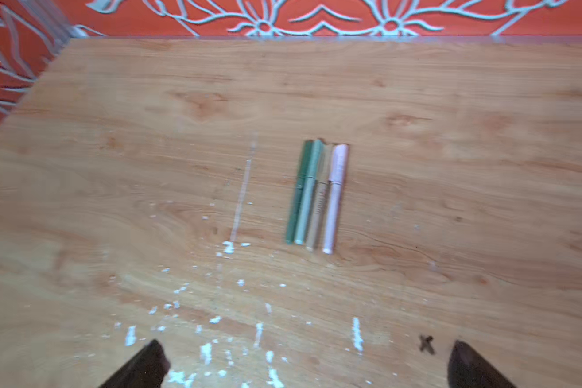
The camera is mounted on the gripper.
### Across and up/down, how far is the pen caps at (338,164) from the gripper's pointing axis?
right by 1.8 inches / down by 2.3 inches

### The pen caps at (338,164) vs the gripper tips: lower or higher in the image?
higher

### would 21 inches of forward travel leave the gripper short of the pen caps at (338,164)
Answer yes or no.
no

